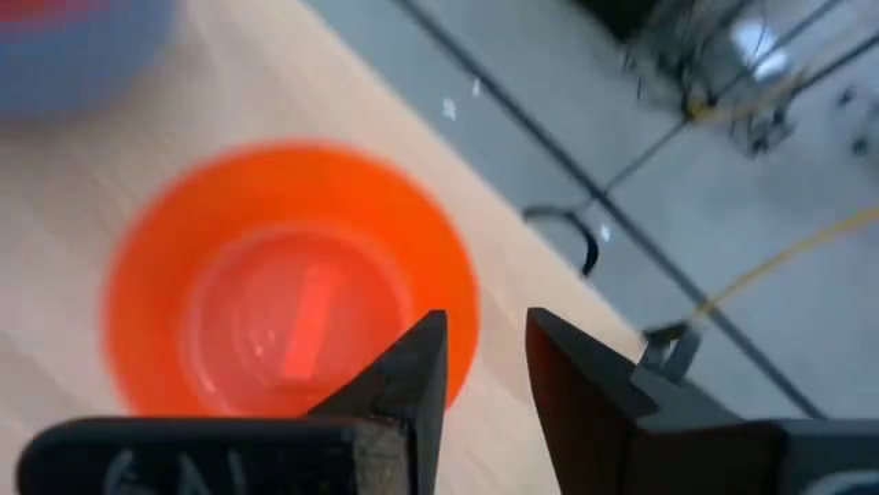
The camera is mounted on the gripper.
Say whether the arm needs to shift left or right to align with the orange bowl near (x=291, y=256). left
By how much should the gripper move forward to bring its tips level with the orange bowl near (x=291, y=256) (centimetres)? approximately 8.5 cm
